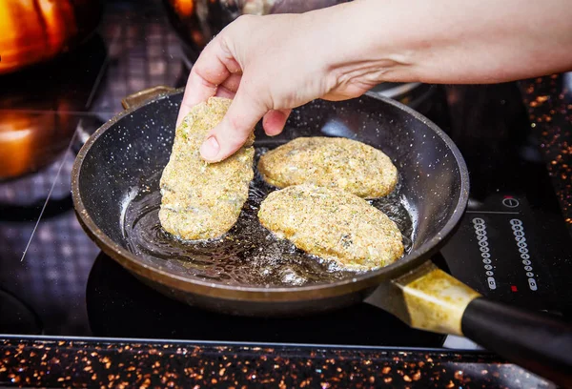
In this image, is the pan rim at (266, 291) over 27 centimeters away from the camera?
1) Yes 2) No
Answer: 1) Yes
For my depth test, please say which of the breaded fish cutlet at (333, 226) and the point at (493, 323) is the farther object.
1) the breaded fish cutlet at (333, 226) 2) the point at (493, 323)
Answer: 1) the breaded fish cutlet at (333, 226)
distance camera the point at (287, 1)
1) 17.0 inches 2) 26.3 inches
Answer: 2) 26.3 inches
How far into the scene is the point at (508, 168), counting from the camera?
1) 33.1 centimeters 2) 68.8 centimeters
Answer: 2) 68.8 centimeters
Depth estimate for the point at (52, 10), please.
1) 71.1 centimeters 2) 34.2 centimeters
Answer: 1) 71.1 centimeters
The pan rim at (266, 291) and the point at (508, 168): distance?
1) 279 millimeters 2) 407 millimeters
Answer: 1) 279 millimeters
